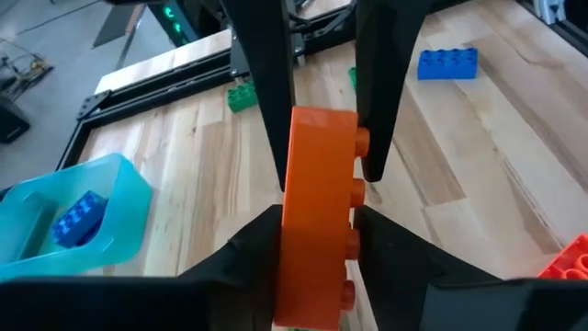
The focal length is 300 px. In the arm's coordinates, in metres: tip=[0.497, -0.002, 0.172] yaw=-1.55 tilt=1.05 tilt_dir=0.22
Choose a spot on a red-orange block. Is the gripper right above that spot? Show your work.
Red-orange block: pixel (323, 191)
Spot straight below the gripper: (323, 220)
Gap right in the image ≈ 0.006 m
Gap up in the image ≈ -0.003 m
Image right, in the arm's axes = (cos(yaw), sin(yaw)) = (cos(-1.55), sin(-1.55)) = (0.021, -1.000)
Image up, in the arm's axes = (-sin(yaw), cos(yaw)) = (1.000, 0.021)
Move = gap right · image right + gap up · image up = 0.006 · (0.021, -1.000) + (-0.003) · (1.000, 0.021) = (-0.003, -0.006) m
Target = tip + move = (0.497, -0.002) + (-0.003, -0.006) = (0.494, -0.008) m
Length of the move = √((-0.003)² + (-0.006)²) = 0.007 m
Lined up (within 0.02 m)? 0.007 < 0.02, so yes
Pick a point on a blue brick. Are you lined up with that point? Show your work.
Blue brick: pixel (444, 63)
Spot straight below the gripper: (323, 220)
Gap right in the image ≈ 0.123 m
Gap up in the image ≈ 0.260 m
Image right, in the arm's axes = (cos(yaw), sin(yaw)) = (cos(-1.55), sin(-1.55)) = (0.021, -1.000)
Image up, in the arm's axes = (-sin(yaw), cos(yaw)) = (1.000, 0.021)
Move = gap right · image right + gap up · image up = 0.123 · (0.021, -1.000) + 0.260 · (1.000, 0.021) = (0.263, -0.118) m
Target = tip + move = (0.497, -0.002) + (0.263, -0.118) = (0.760, -0.120) m
Length of the move = √(0.263² + (-0.118)²) = 0.288 m
Lined up (within 0.02 m)? 0.288 ≥ 0.02, so no
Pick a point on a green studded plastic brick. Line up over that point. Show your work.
Green studded plastic brick: pixel (242, 97)
Spot straight below the gripper: (323, 220)
Gap right in the image ≈ -0.144 m
Gap up in the image ≈ 0.299 m
Image right, in the arm's axes = (cos(yaw), sin(yaw)) = (cos(-1.55), sin(-1.55)) = (0.021, -1.000)
Image up, in the arm's axes = (-sin(yaw), cos(yaw)) = (1.000, 0.021)
Move = gap right · image right + gap up · image up = -0.144 · (0.021, -1.000) + 0.299 · (1.000, 0.021) = (0.296, 0.150) m
Target = tip + move = (0.497, -0.002) + (0.296, 0.150) = (0.793, 0.148) m
Length of the move = √(0.296² + 0.150²) = 0.332 m
Lined up already (within 0.02 m)? 0.332 ≥ 0.02, so no
